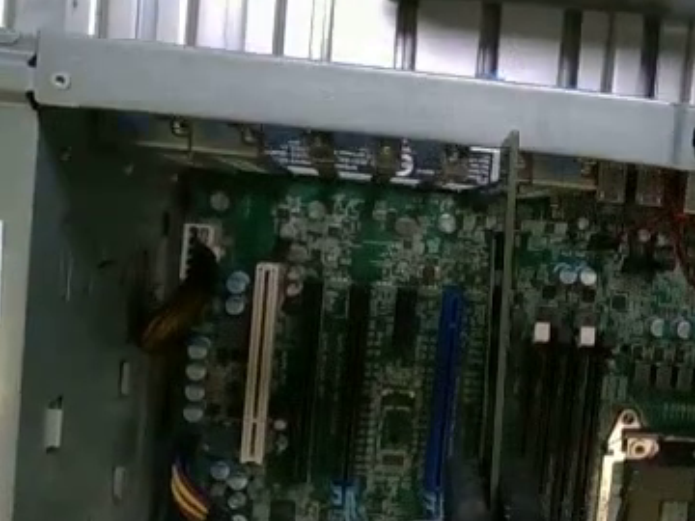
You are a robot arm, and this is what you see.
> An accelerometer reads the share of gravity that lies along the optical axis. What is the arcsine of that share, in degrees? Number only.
87
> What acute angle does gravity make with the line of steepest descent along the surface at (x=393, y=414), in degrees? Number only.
88
